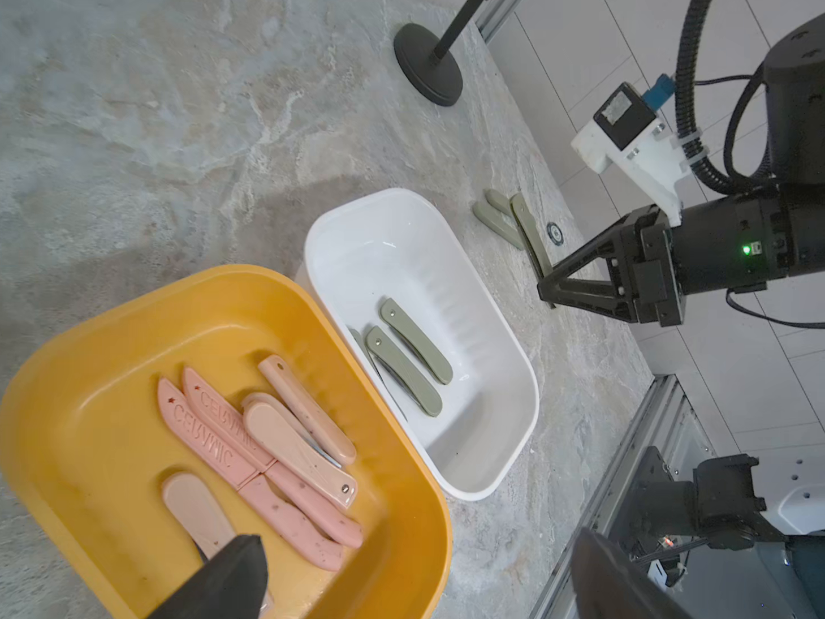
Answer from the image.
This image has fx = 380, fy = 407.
- What's the fingertip-to-target distance if the target is the yellow box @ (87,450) in centimetres? No need to be exact.
- Around 22 centimetres, I'd say.
